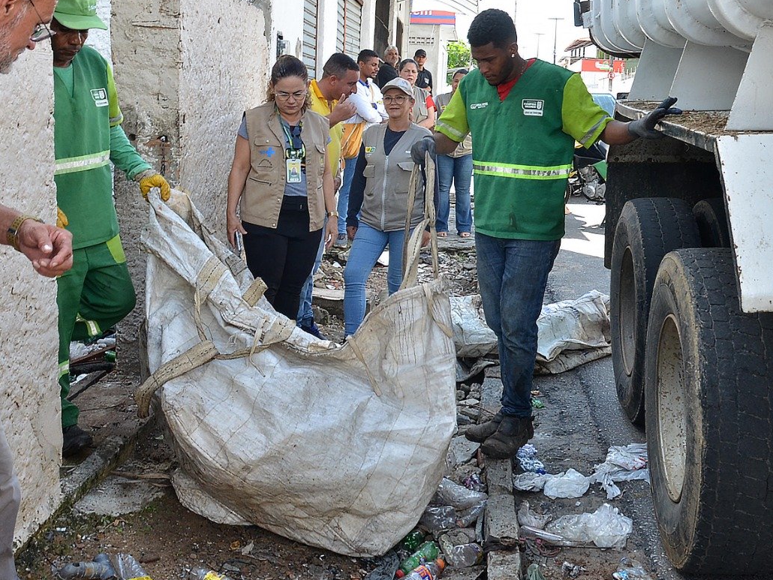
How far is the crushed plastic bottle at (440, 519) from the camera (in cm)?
350.4
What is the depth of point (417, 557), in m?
3.225
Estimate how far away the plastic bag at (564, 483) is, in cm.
386.1
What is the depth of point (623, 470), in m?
4.020
